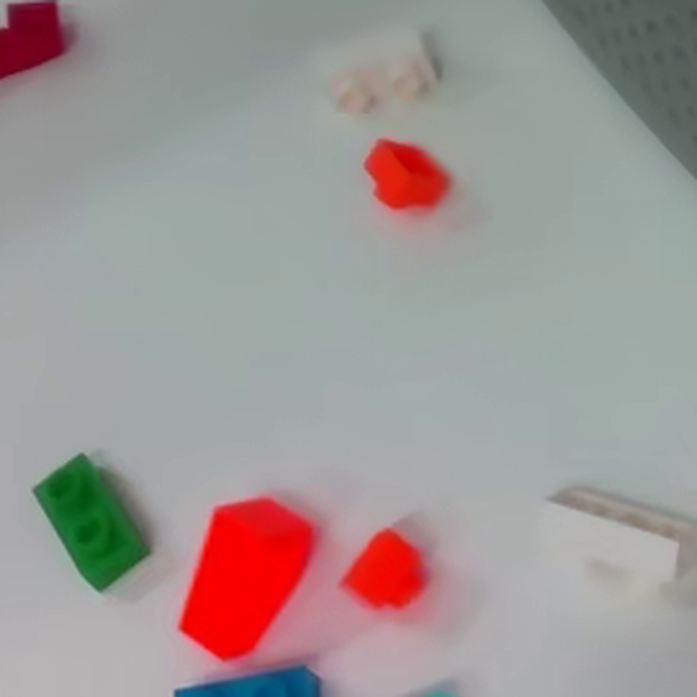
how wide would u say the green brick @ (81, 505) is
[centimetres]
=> 1.6
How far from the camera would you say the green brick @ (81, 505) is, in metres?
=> 0.385
